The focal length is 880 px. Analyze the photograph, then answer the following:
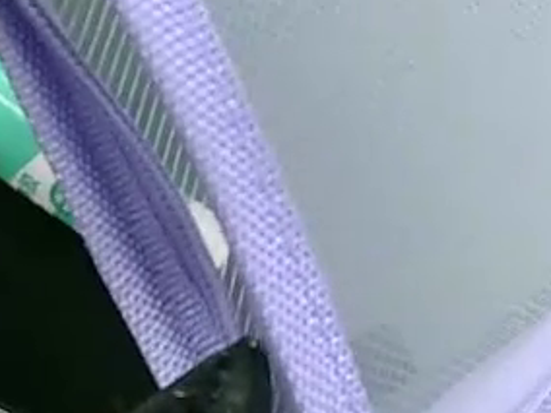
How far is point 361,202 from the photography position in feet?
0.51

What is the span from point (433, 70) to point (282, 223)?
0.236 ft

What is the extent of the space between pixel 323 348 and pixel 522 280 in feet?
0.24

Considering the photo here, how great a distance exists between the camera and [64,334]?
19.5 centimetres

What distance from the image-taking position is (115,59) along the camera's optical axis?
12.2 cm

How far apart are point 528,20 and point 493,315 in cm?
6.6

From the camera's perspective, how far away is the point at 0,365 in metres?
0.19

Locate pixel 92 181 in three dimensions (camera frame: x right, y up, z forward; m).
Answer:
(-0.026, 0.004, 0.128)

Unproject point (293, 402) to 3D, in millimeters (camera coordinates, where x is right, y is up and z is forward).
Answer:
(2, -25, 112)

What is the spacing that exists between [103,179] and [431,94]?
7.0cm

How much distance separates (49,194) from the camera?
179 mm

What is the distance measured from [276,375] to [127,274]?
0.091 feet

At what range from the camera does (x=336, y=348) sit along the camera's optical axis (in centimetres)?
11.3

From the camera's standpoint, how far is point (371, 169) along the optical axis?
0.514ft

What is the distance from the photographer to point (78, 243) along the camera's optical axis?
198mm

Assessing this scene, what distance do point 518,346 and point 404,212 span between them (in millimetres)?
35

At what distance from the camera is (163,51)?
109mm

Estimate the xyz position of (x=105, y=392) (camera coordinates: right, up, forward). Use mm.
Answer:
(-37, -41, 195)
